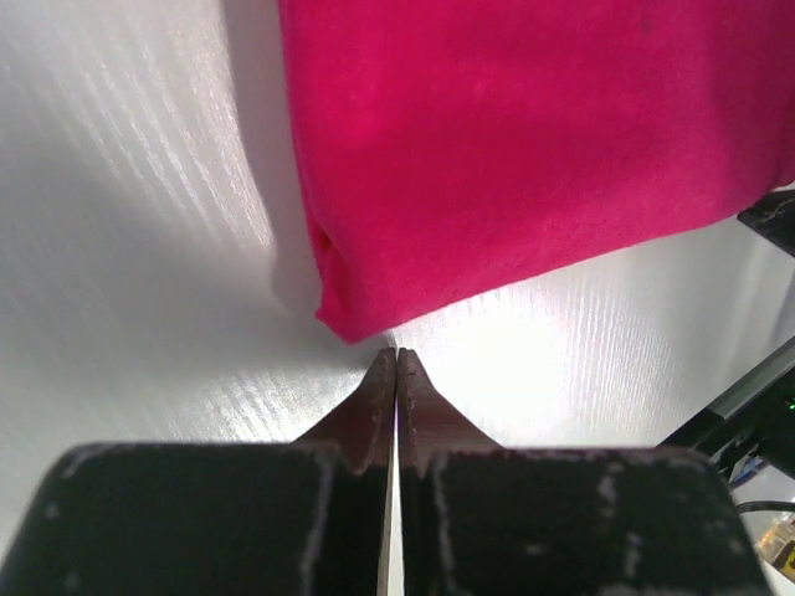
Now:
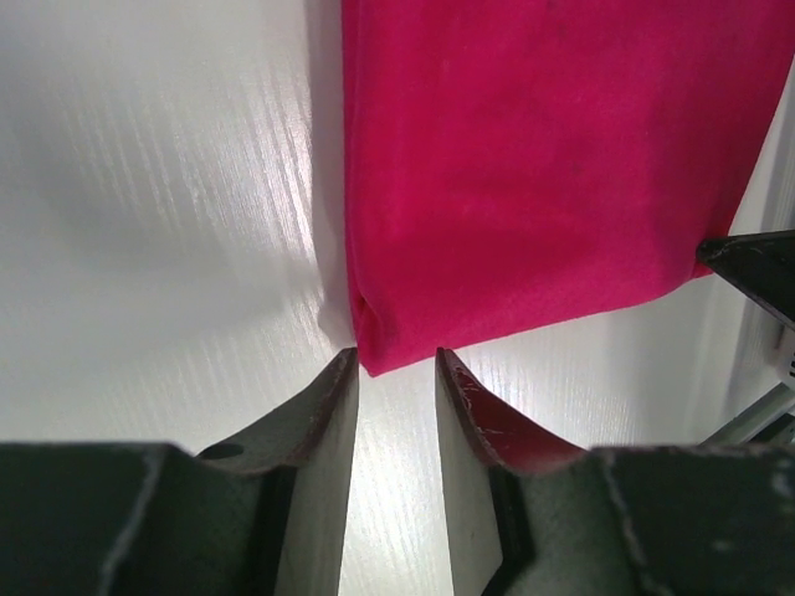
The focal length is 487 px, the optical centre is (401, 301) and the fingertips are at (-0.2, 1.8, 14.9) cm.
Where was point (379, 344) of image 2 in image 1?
[354, 301]
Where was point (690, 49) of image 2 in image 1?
out of view
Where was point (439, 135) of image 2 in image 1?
out of view
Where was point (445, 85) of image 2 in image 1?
out of view
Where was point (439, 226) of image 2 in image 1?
[440, 112]
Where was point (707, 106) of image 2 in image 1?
out of view
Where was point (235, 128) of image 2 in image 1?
out of view
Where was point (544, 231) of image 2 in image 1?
[594, 118]
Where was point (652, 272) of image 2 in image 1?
[736, 180]
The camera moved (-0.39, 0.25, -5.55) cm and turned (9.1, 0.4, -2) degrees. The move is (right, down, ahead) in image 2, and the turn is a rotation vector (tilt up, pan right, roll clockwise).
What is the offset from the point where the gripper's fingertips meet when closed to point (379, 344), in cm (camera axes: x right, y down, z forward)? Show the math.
Match in image 1: (354, 301)
Lens distortion: small
Corrected for the turn = (354, 301) rotated by (-9.1, -0.4, 2) degrees = (349, 377)
Parallax in y = 377 - 344 = 33 px
Pixels from centre = 377 - 301 = 76 px
Depth = (focal length * move down - pixels from centre * move ahead) / parallax = (487 * 0.25 - 76 * (-5.55)) / 33 = (121.75 - (-421.8)) / 33 = 543.55 / 33 = 16.5 cm
Right of the camera = (x - centre x) * depth / focal length = (379 - 401) * 16.5 / 487 = -0.7 cm
Down from the camera = (y - centre y) * depth / focal length = (344 - 301) * 16.5 / 487 = 1.5 cm
From the fingertips = (right, down, depth) - fingertips = (-0.7, 1.5, 16.5) - (-0.2, 1.8, 14.9) = (-0.5, -0.3, 1.6) cm
If I closed now, would that point be between the fingertips? maybe
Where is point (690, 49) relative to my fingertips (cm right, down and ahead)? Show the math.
Match in image 1: out of view, so can't triangulate
Estimated depth: about 21.2 cm
Right of the camera: about 12.7 cm
Down from the camera: about -11.2 cm
From the fingertips = (right, down, depth) - fingertips = (12.7, -11.2, 21.2) - (-0.2, 1.8, 14.9) = (12.9, -13.0, 6.3) cm
If I closed now, would that point be between the fingertips? no
